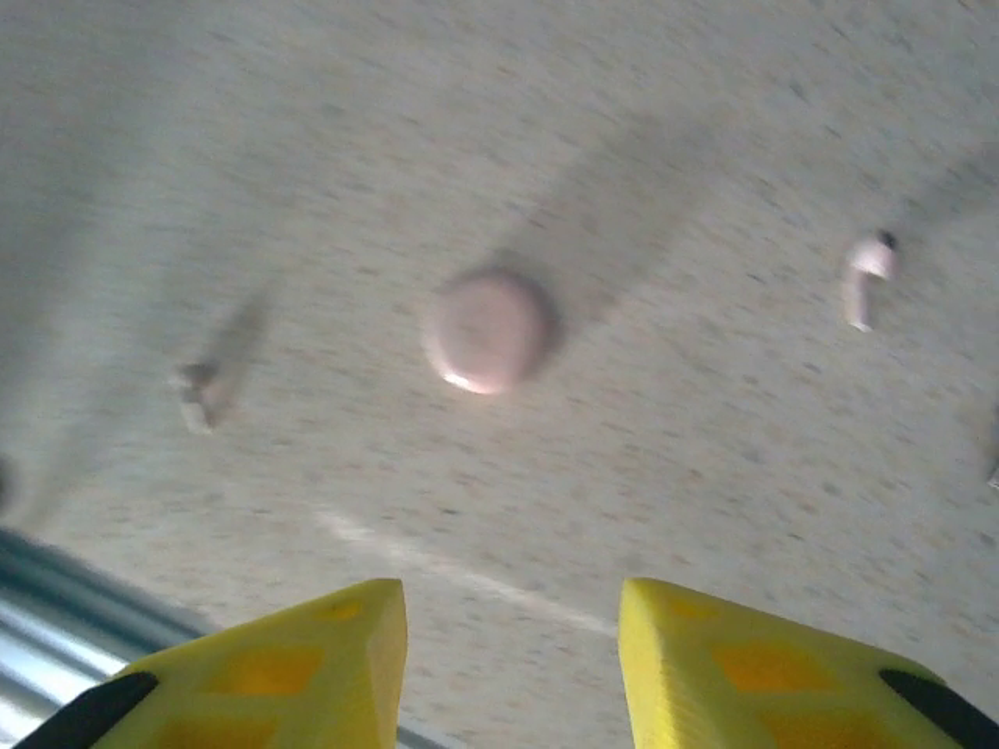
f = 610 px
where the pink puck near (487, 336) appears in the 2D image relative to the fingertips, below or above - above
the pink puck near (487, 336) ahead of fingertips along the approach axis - 15 centimeters
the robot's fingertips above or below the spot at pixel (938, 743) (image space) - above
